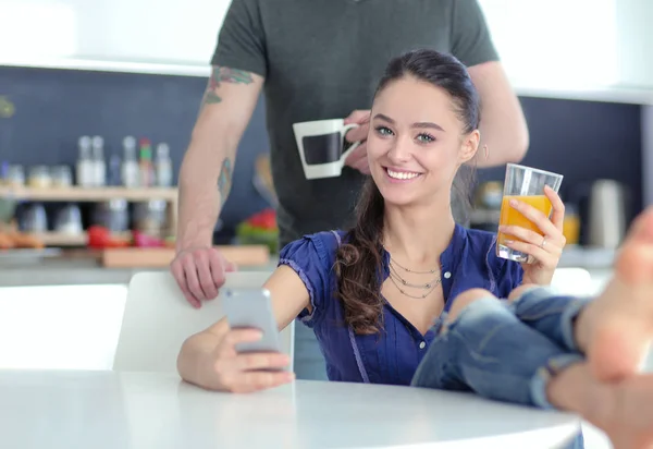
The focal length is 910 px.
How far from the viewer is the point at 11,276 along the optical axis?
268cm

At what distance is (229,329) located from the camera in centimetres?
113

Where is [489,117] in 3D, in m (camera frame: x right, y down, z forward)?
(0.33, -0.22, 1.86)

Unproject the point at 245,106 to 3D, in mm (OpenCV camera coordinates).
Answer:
(-168, -245, 1885)

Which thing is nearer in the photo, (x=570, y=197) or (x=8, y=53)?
(x=8, y=53)

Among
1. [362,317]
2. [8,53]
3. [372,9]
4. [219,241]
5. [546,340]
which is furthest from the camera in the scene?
[219,241]

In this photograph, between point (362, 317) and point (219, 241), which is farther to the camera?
point (219, 241)

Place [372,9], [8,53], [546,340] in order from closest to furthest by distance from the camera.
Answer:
[546,340]
[372,9]
[8,53]

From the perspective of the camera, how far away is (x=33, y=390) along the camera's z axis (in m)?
1.10

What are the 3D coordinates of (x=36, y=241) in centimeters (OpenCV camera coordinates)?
(-123, 7, 384)

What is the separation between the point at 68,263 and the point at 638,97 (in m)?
2.66

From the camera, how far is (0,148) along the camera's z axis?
4.54 m

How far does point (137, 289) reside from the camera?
1.57 meters

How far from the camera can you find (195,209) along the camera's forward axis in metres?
1.81

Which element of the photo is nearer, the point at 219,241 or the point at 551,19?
the point at 551,19

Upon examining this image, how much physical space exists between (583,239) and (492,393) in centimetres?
431

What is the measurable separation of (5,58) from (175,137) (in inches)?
68.1

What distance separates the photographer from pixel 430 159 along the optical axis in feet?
4.82

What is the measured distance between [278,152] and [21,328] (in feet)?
2.08

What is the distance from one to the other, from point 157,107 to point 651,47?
248 centimetres

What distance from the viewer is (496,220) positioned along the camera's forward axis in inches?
195

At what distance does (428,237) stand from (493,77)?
1.62ft

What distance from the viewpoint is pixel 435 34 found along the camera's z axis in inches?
74.6
